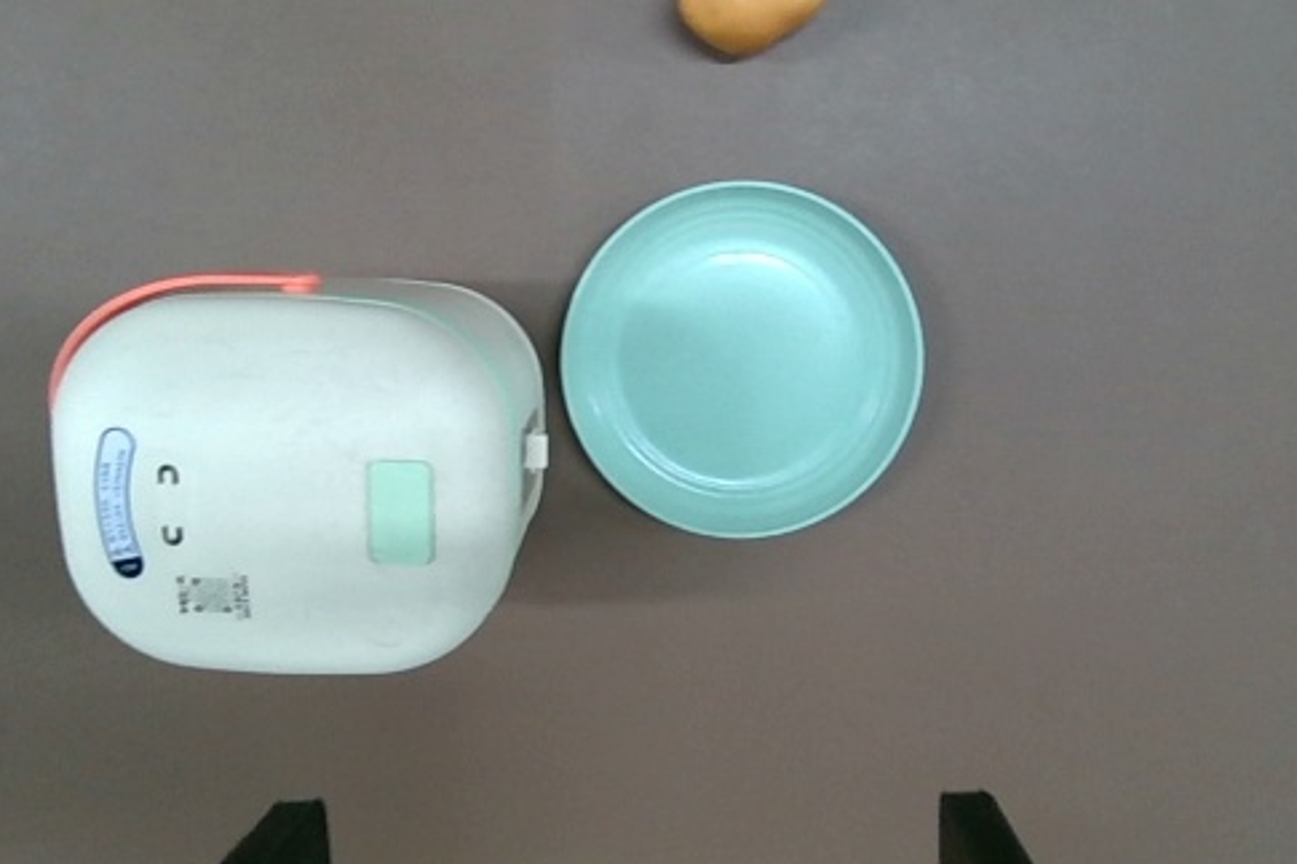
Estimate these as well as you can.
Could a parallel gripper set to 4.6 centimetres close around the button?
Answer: yes
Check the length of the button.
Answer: 4.4 centimetres
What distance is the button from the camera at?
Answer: 41.5 centimetres
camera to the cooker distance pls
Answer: 41.0 centimetres
